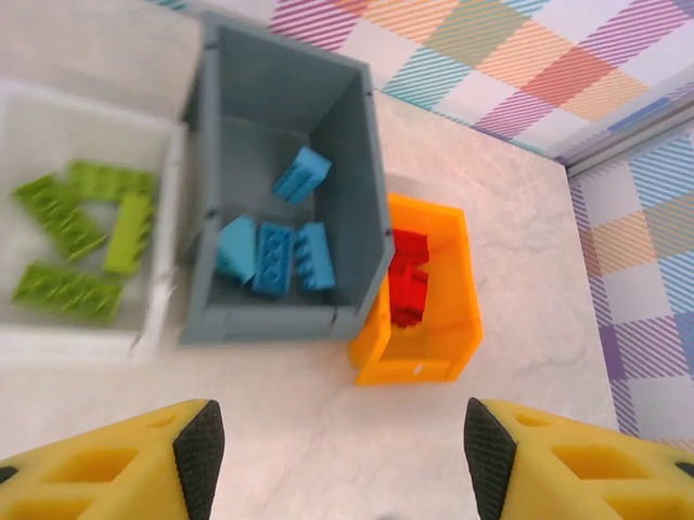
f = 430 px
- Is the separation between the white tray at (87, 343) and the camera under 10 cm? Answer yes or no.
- no
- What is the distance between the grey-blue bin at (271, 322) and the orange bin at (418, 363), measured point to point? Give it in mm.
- 158 mm
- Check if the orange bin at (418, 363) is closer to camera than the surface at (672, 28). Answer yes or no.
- yes
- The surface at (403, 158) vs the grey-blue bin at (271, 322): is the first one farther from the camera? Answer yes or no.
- yes
